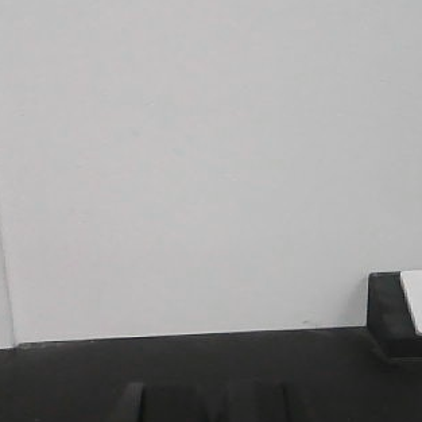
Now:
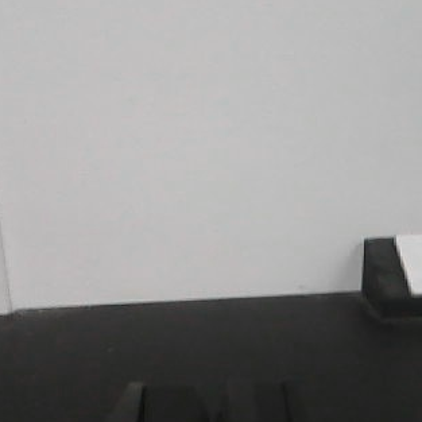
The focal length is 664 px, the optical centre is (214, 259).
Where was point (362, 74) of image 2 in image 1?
[367, 112]
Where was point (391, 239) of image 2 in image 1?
[396, 274]
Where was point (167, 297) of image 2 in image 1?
[171, 330]
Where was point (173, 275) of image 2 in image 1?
[177, 309]
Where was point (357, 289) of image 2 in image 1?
[363, 325]
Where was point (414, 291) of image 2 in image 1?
[420, 330]
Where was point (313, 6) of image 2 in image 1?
[319, 44]
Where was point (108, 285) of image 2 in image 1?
[111, 318]
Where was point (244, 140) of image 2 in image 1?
[249, 176]
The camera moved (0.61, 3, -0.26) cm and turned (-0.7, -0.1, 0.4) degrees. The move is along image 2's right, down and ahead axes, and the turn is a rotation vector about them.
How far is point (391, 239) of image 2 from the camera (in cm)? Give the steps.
Match in image 1: (396, 274)
Lens distortion: small
Without the rotation = (396, 274) rotated by (0.7, 0.1, -0.4) degrees = (397, 265)
Disparity in y = 265 - 239 = 26 px
Pixels from centre = 265 - 259 = 6 px
Depth = (focal length * move down - pixels from centre * move ahead) / disparity = (664 * 3 - 6 * (-0.26)) / 26 = (1992 - (-1.56)) / 26 = 1993.56 / 26 = 76.7 cm
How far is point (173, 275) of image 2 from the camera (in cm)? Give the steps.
Match in image 1: (177, 309)
Lens distortion: small
Without the rotation = (177, 309) rotated by (0.7, 0.1, -0.4) degrees = (179, 301)
Disparity in y = 301 - 275 = 26 px
Pixels from centre = 301 - 259 = 42 px
Depth = (focal length * move down - pixels from centre * move ahead) / disparity = (664 * 3 - 42 * (-0.26)) / 26 = (1992 - (-10.92)) / 26 = 2002.92 / 26 = 77.0 cm
